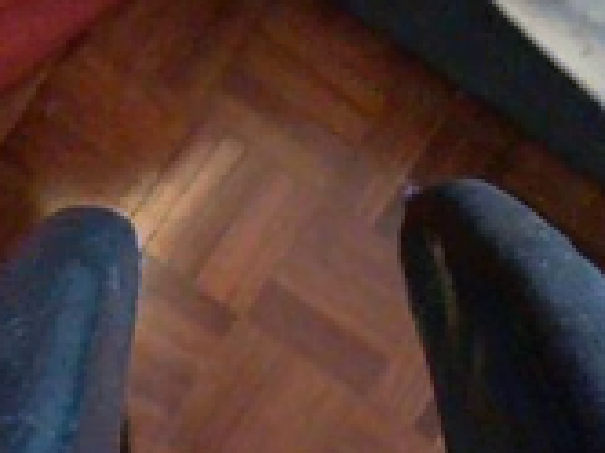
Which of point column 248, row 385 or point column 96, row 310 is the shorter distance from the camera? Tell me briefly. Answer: Closer: point column 96, row 310
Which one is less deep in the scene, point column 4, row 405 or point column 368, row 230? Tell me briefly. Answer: Pretty sure it's point column 4, row 405.
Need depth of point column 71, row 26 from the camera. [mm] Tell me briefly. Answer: Close to 607 mm.
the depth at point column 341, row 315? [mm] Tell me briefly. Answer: The depth is 639 mm.
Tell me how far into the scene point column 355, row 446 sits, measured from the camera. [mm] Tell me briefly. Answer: Close to 639 mm.
